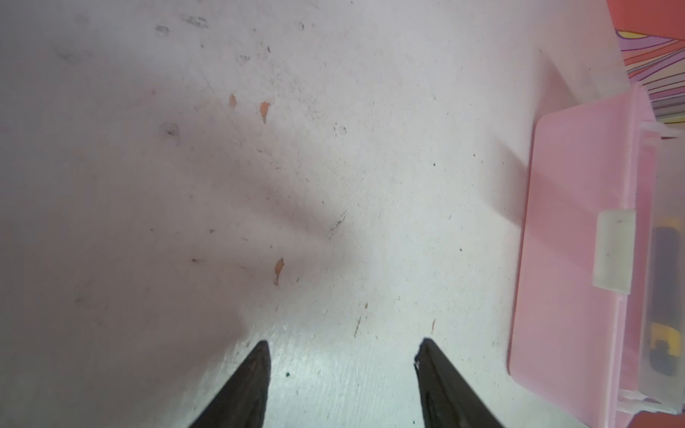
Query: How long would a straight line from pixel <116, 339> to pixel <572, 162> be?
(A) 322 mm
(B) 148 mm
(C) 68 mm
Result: (A) 322 mm
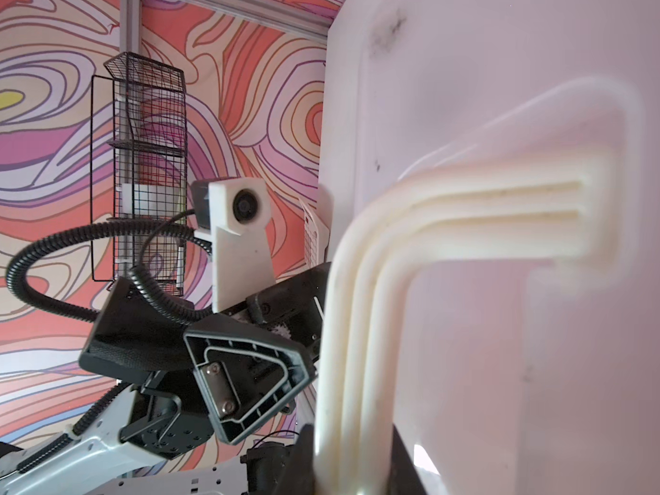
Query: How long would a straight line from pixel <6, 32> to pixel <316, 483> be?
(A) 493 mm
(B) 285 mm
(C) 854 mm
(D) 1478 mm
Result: (C) 854 mm
